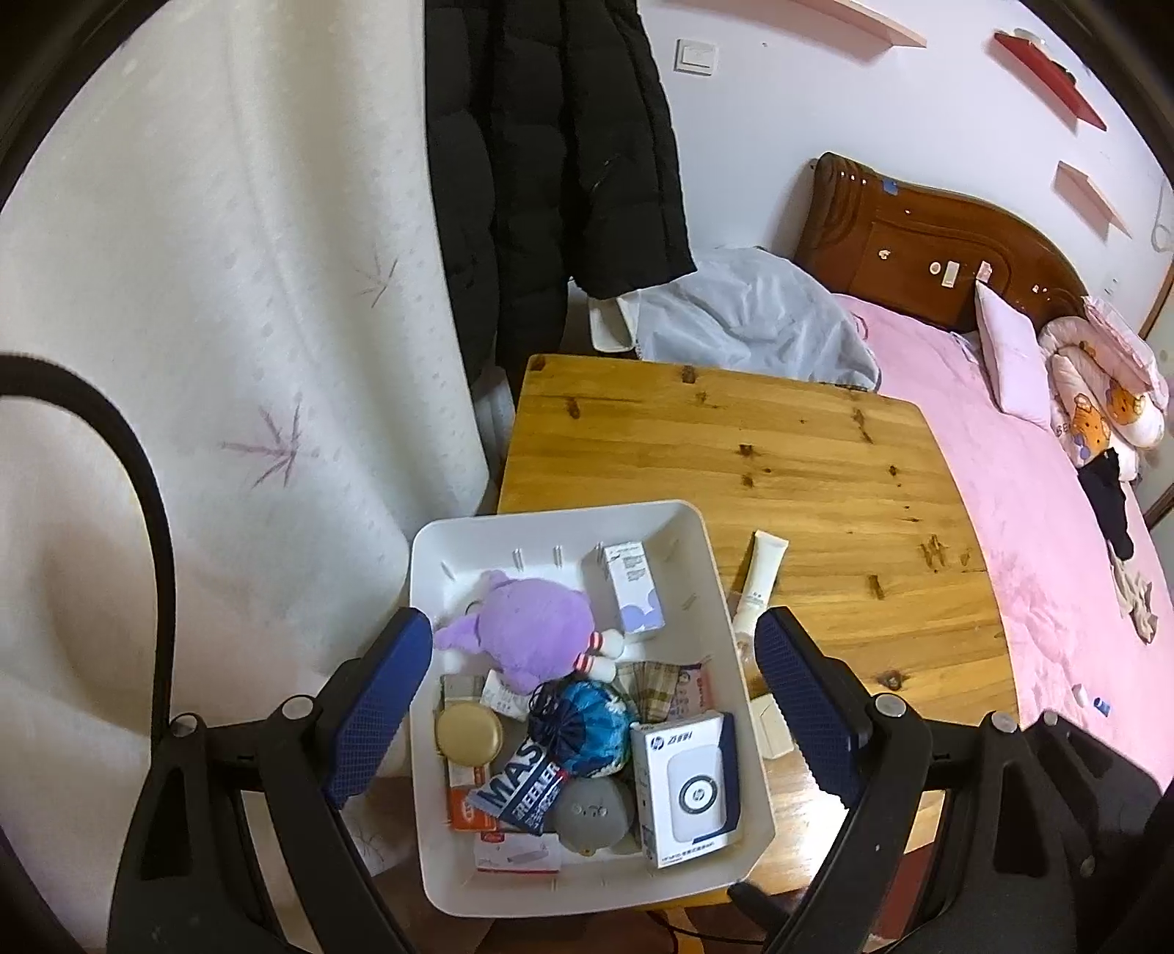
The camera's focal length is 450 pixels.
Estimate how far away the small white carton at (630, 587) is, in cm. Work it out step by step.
True span: about 7.8 cm
Edge pixels: (618, 543), (643, 633)
Apparent span = sqrt((643 - 618)^2 + (633 - 543)^2) = 93 px
Distance from the camera = focal length * true span / apparent span = 450 * 7.8 / 93 = 37.7 cm
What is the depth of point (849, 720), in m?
0.063
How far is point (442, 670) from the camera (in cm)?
30.6
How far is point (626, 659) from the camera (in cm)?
35.0
